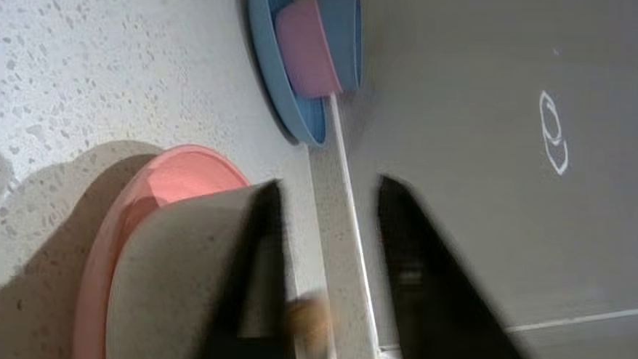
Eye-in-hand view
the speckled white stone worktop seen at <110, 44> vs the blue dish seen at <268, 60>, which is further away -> The blue dish, I'd say.
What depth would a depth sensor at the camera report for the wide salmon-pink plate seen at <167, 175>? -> It's 7.5 inches away.
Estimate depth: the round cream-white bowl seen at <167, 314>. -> 5.1 inches, roughly.
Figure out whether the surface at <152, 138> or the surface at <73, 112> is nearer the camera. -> I'd say the surface at <73, 112>.
